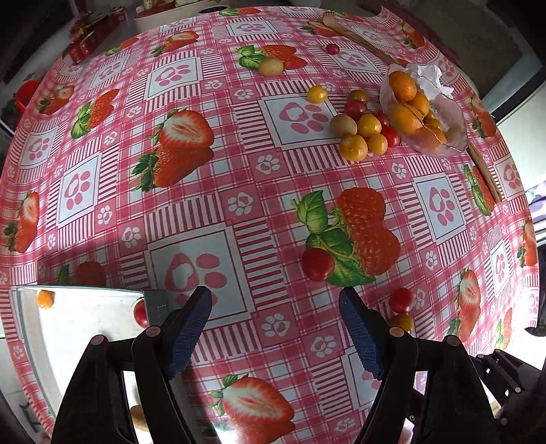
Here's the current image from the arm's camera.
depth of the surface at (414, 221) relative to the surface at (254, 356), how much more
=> About 3.3cm.
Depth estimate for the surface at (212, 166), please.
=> About 16.2cm.
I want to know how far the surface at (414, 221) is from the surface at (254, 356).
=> About 18.2cm.
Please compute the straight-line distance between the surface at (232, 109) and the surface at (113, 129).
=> About 14.2cm.
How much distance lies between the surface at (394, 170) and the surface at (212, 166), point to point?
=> About 17.0cm.
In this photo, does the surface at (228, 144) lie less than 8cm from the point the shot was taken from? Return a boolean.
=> False
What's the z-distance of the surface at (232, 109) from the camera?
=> About 17.7cm.
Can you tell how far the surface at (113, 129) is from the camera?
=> About 16.3cm.
